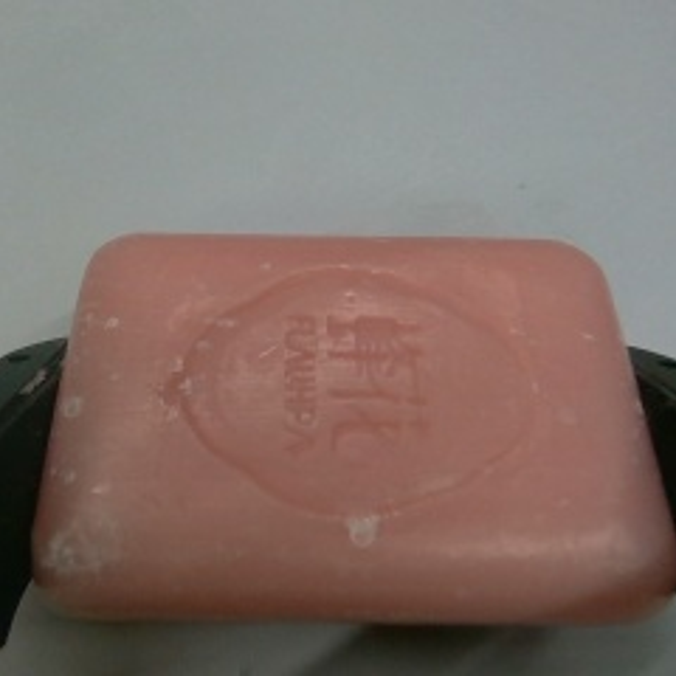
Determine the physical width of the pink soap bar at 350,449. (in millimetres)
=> Roughly 45 millimetres
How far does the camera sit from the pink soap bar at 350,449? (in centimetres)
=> Roughly 6.5 centimetres
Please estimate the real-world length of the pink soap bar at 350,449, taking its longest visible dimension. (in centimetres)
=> Roughly 6.6 centimetres
